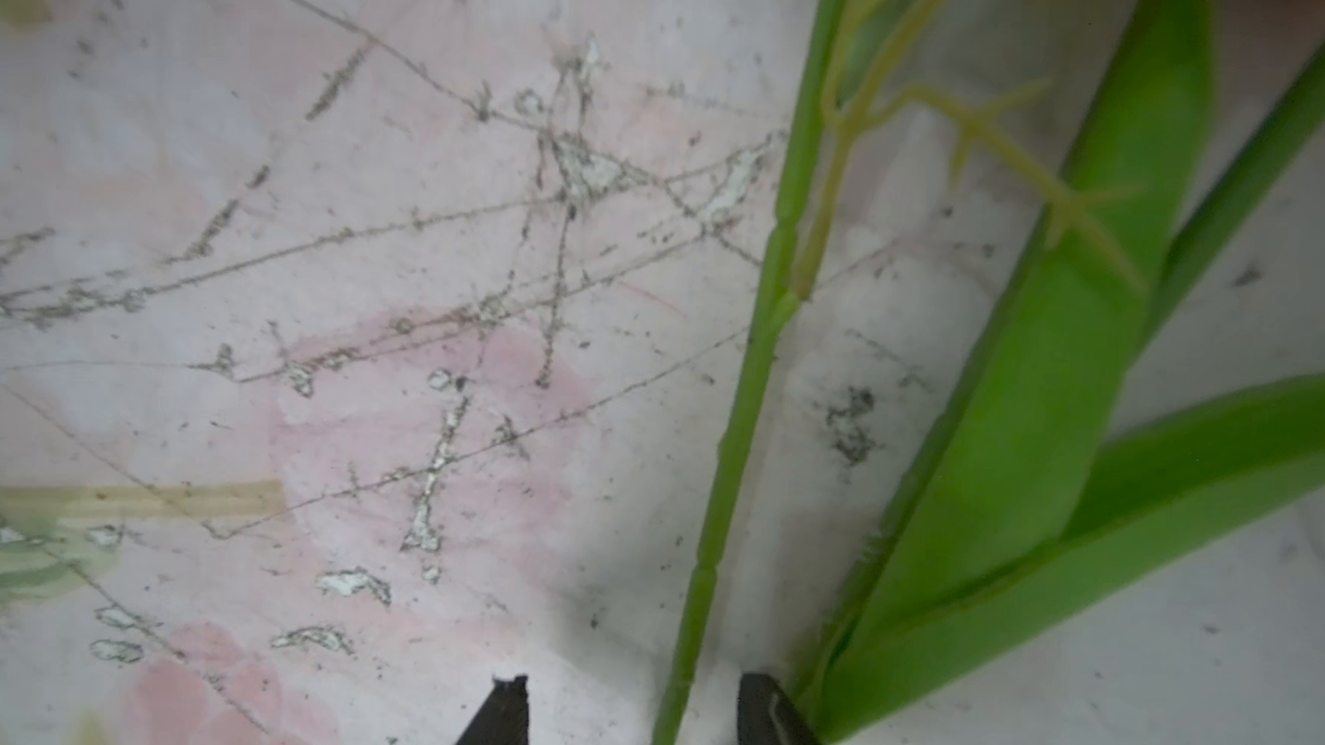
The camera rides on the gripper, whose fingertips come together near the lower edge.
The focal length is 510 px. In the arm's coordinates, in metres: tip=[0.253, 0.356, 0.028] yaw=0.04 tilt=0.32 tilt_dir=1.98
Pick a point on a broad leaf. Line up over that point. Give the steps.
Broad leaf: at (1048, 412)
Going straight down, the gripper lands at: (638, 658)
Offset right in the image ≈ 0.058 m
Offset up in the image ≈ 0.055 m
Image right, in the arm's axes = (cos(yaw), sin(yaw)) = (cos(0.04), sin(0.04)) = (0.999, 0.040)
Image up, in the arm's axes = (-sin(yaw), cos(yaw)) = (-0.040, 0.999)
Move = offset right × image right + offset up × image up = 0.058 × (0.999, 0.040) + 0.055 × (-0.040, 0.999) = (0.056, 0.057) m
New position = tip + move = (0.253, 0.356) + (0.056, 0.057) = (0.309, 0.413) m
Distance to move = √(0.056² + 0.057²) = 0.080 m
Lined up already (within 0.02 m)? 0.080 ≥ 0.02, so no
